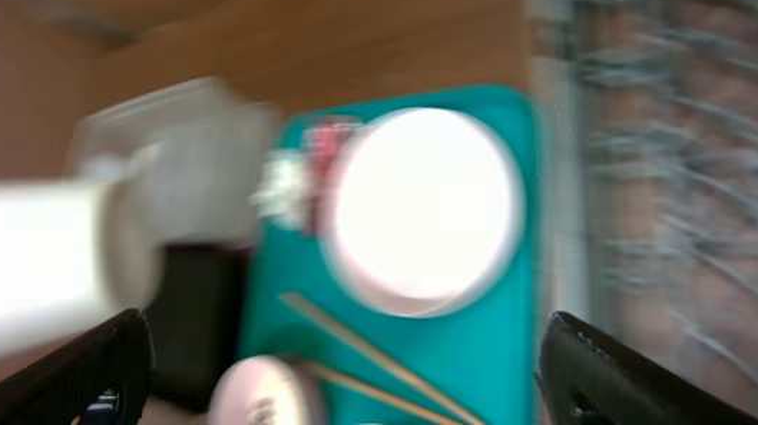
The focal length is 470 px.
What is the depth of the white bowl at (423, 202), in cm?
41.8
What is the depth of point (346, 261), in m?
0.45
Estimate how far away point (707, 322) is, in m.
0.28
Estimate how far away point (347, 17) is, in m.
0.56
